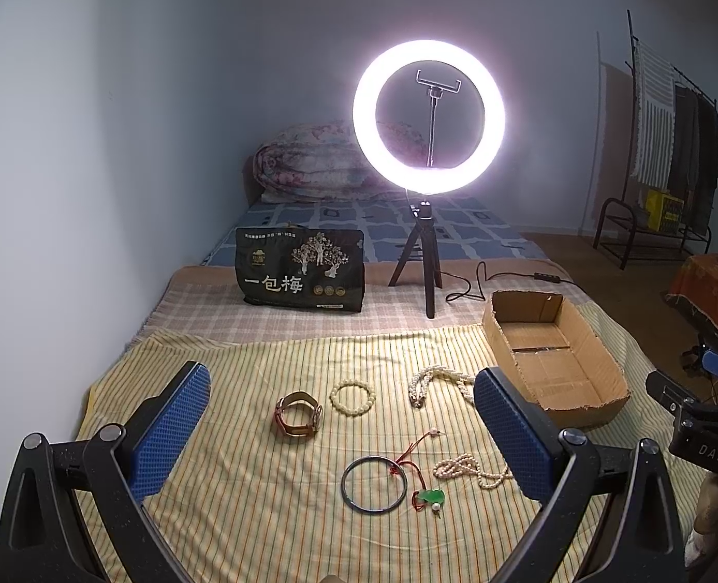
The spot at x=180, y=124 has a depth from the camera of 0.613 m.
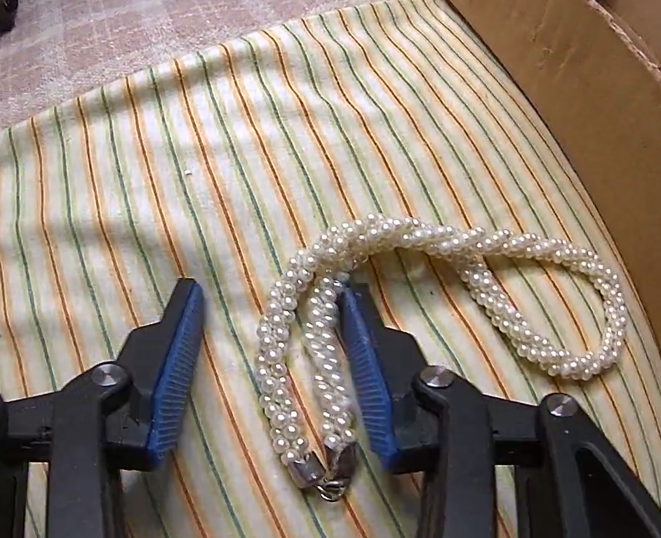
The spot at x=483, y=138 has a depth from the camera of 0.155 m.
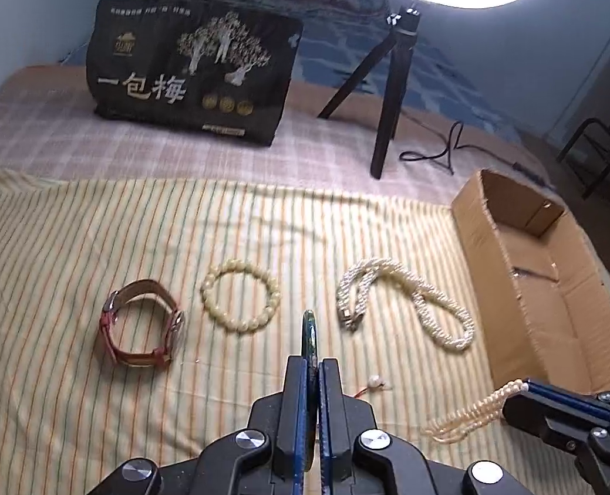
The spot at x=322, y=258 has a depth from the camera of 0.310 m.
